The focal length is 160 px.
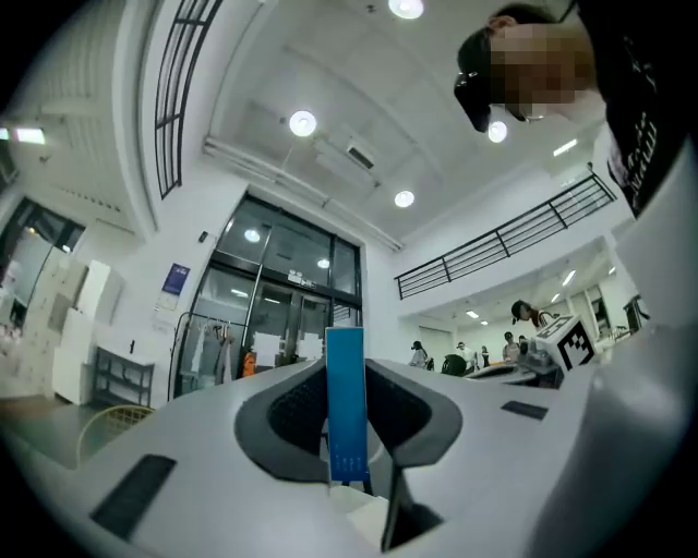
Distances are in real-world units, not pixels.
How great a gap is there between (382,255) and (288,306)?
339.3 cm

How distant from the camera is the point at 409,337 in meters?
4.455

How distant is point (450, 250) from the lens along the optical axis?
3.935 meters

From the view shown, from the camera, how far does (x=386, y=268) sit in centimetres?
503.6

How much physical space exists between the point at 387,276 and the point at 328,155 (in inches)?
142.13

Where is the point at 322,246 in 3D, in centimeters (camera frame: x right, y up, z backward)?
(-59.2, 86.0, -422.5)

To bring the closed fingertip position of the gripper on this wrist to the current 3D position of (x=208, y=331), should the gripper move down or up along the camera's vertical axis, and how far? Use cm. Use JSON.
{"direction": "down", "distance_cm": 63.4}

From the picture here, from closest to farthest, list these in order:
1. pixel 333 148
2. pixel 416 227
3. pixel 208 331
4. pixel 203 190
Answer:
pixel 208 331 → pixel 203 190 → pixel 333 148 → pixel 416 227

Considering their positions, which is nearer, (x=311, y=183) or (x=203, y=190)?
(x=203, y=190)

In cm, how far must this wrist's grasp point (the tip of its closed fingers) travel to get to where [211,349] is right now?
268.2

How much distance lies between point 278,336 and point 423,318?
450.2cm

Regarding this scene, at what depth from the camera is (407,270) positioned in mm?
4922

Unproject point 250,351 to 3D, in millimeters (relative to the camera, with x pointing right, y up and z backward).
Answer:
(-1515, -1155, -2308)

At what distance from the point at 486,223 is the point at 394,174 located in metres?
2.808

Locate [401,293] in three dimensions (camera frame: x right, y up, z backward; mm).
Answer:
(1716, -426, -4796)

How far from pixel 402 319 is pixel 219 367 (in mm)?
4385

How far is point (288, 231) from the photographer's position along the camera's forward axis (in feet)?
12.186

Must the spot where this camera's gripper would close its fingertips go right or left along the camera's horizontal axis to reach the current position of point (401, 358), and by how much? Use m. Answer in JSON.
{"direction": "right", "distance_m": 1.480}

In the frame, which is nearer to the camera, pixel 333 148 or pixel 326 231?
pixel 333 148

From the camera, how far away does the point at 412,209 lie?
16.382 feet

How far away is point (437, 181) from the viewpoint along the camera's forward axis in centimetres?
404.8

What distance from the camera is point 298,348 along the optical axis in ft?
9.260

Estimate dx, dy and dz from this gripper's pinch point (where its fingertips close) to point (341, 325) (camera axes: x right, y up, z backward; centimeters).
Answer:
(-7.7, -99.3, -356.6)

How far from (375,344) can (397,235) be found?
396.0cm

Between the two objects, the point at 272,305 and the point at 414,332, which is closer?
the point at 272,305

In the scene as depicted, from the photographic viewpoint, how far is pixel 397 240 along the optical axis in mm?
5631

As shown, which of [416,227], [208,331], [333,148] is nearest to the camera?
[208,331]
